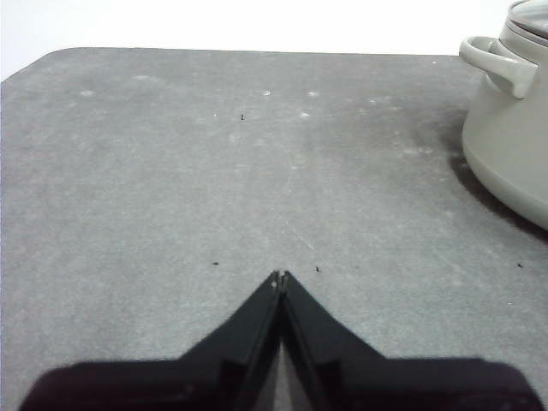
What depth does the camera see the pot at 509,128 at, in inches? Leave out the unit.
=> 11.8
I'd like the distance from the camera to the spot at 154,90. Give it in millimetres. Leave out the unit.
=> 533
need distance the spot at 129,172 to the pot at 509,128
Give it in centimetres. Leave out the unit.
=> 32.6
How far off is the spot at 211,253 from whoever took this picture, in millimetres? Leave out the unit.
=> 286
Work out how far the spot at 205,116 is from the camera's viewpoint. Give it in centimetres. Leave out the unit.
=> 47.4
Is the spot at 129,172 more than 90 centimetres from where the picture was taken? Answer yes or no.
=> no
